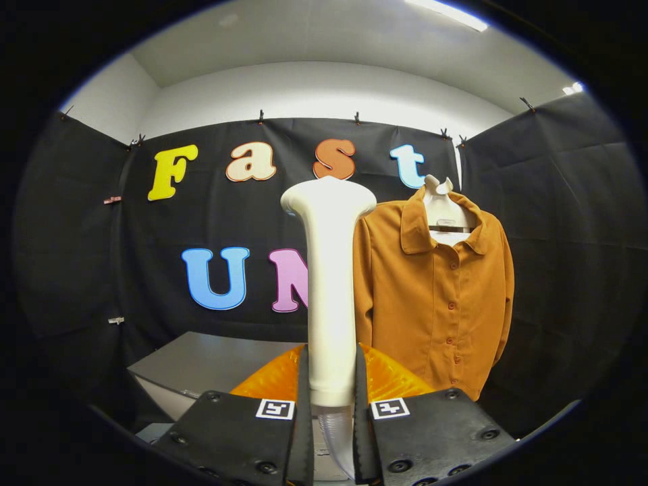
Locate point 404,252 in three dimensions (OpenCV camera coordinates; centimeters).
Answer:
(16.2, 2.2, 42.4)

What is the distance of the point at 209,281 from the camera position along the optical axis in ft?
2.80

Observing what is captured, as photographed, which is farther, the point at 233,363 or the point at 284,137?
the point at 284,137

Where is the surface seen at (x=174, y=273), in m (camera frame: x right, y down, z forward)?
(-0.679, 0.146, 0.828)

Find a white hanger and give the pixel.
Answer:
(441, 202)

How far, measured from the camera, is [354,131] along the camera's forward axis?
1.02 m

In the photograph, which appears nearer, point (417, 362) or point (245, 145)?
point (417, 362)

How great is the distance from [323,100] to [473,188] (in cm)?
104.1

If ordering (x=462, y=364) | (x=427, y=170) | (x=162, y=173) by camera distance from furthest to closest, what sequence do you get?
(x=427, y=170)
(x=162, y=173)
(x=462, y=364)

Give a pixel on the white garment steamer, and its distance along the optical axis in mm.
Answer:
[329,283], 130 mm

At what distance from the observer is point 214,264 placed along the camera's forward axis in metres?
0.86

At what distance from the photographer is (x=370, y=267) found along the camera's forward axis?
0.42 m

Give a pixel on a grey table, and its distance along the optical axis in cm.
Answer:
(202, 361), 40.3 cm

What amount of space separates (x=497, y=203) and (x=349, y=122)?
90.8 centimetres

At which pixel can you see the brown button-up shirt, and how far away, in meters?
(435, 296), 0.410 meters

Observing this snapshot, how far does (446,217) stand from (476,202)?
0.82 meters

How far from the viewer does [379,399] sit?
6.7 cm

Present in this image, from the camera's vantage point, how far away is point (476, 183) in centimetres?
100.0

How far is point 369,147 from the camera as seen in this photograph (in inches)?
40.15

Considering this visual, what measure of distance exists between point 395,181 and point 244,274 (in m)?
0.87

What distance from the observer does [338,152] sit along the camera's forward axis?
0.99 meters
